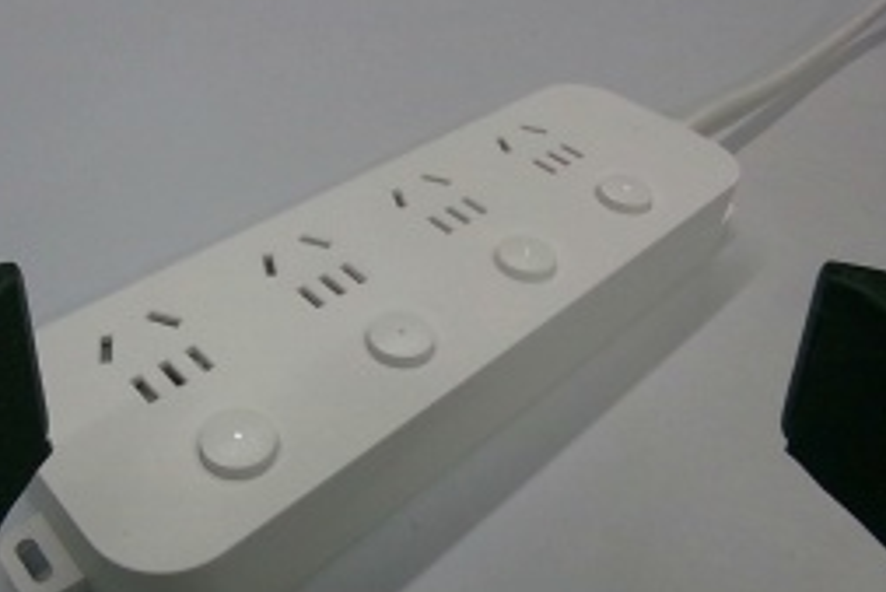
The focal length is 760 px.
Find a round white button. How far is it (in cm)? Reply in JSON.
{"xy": [239, 436], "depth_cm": 14.1}
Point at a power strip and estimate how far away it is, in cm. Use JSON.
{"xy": [281, 383], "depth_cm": 15.2}
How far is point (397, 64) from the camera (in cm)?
32.9
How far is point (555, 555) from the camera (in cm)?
16.3
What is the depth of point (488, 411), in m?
0.17
